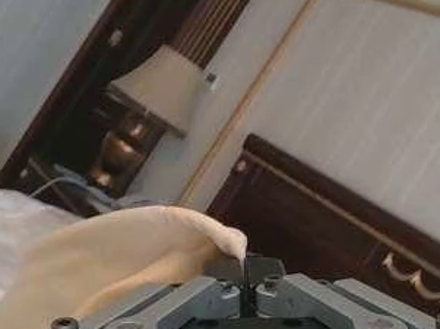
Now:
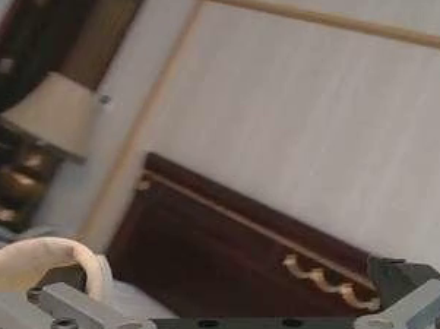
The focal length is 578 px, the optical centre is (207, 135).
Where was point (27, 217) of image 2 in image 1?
[124, 183]
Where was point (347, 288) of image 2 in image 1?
out of view
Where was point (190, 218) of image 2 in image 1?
[286, 204]
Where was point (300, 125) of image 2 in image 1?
[413, 121]
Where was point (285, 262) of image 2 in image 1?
[385, 261]
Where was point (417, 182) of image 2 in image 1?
out of view
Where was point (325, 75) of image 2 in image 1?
out of view
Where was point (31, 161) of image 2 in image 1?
[134, 130]
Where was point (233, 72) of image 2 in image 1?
[345, 61]
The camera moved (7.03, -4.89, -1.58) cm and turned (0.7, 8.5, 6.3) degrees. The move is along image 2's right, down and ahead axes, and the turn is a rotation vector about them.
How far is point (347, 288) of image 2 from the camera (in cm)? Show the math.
Match in image 1: out of view, so can't triangulate
Depth by eye ≈ 185.2 cm
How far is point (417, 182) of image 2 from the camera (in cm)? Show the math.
Match in image 1: out of view, so can't triangulate
Depth by eye ≈ 189.7 cm
